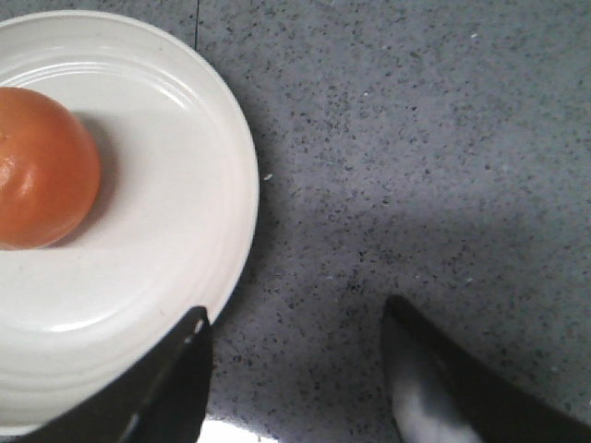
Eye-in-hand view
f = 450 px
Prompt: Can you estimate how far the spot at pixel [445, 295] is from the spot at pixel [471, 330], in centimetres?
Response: 1.9 cm

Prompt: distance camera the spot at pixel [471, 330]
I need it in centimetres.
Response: 21.1 cm

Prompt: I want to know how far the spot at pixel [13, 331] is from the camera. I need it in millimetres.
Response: 213 mm

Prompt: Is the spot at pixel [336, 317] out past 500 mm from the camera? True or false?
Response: false

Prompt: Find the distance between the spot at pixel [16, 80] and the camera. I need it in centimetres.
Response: 24.3 cm

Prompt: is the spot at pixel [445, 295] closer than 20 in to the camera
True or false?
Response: true

